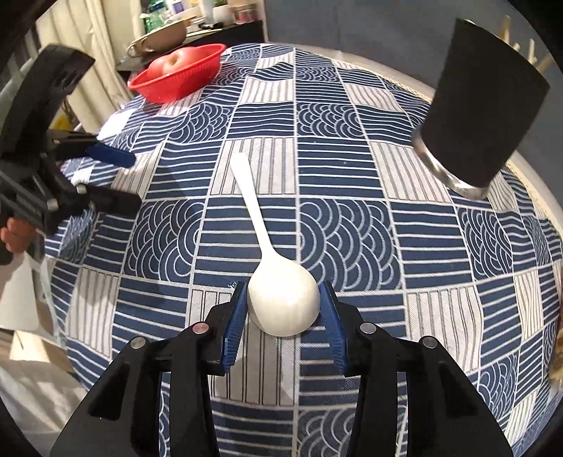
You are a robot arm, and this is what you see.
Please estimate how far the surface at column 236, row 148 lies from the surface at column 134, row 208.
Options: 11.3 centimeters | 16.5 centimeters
11.3 centimeters
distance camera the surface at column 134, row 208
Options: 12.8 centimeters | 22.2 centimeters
12.8 centimeters
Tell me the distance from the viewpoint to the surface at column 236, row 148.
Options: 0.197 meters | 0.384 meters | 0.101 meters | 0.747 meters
0.197 meters
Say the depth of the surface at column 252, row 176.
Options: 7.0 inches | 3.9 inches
7.0 inches
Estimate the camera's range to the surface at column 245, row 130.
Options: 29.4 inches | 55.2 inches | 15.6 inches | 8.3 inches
8.3 inches
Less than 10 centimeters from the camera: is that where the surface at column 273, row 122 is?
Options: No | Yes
No
